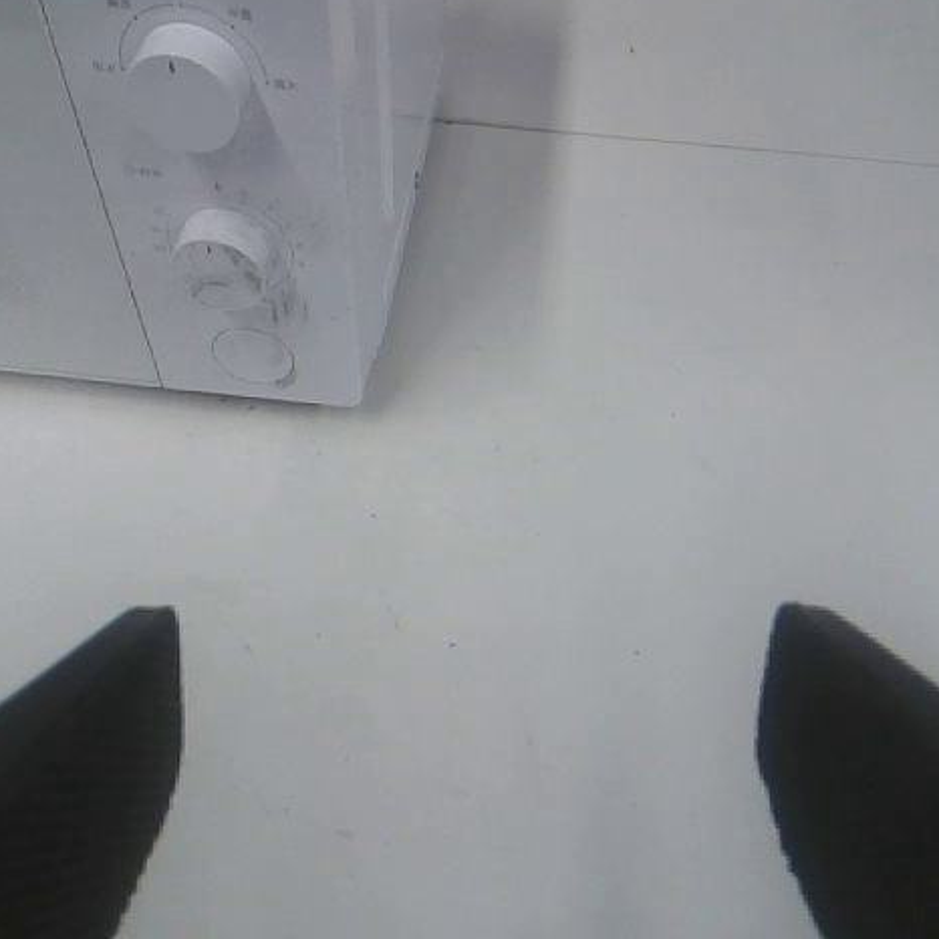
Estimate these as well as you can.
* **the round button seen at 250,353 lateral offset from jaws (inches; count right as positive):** -4
